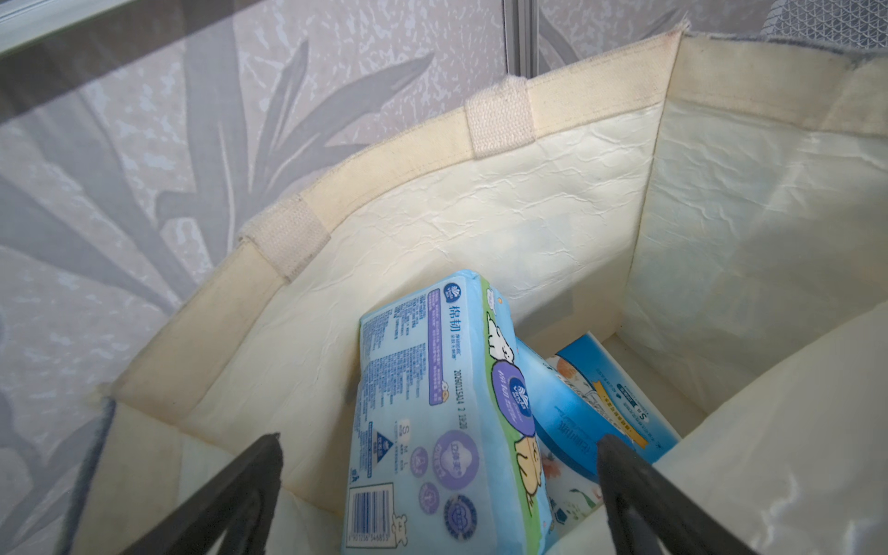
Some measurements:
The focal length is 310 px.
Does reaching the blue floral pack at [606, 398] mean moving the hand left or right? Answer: Right.
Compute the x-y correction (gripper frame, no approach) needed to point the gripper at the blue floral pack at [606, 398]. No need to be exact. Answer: Move 14 centimetres right and 12 centimetres down.
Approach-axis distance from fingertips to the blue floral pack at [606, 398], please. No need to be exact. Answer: About 13 centimetres.
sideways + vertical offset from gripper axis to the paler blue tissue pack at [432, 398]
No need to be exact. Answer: Left 1 centimetre, down 4 centimetres.
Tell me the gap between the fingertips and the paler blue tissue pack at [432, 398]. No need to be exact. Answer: About 7 centimetres.
